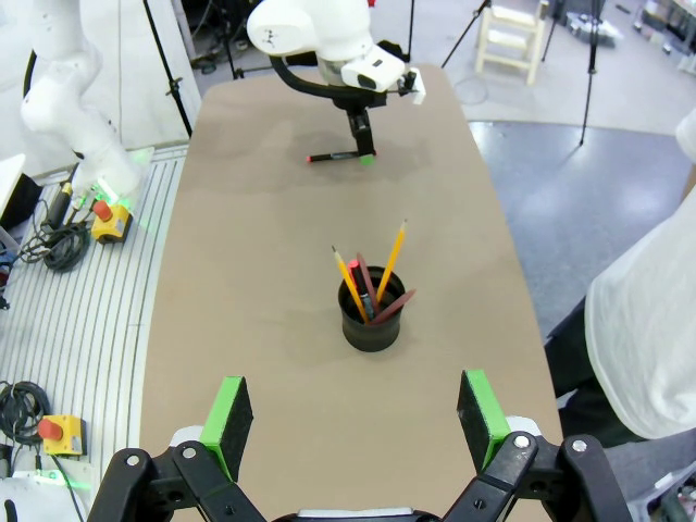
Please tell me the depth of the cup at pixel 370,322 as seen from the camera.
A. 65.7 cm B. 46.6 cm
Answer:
B
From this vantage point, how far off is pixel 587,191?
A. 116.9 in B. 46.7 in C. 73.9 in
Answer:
C
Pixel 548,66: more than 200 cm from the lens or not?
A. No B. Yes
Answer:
B
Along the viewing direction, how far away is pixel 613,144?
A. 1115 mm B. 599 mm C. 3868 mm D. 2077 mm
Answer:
D
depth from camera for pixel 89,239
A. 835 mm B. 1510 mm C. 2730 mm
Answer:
A
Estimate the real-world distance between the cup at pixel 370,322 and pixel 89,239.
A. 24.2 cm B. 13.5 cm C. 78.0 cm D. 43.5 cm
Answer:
C
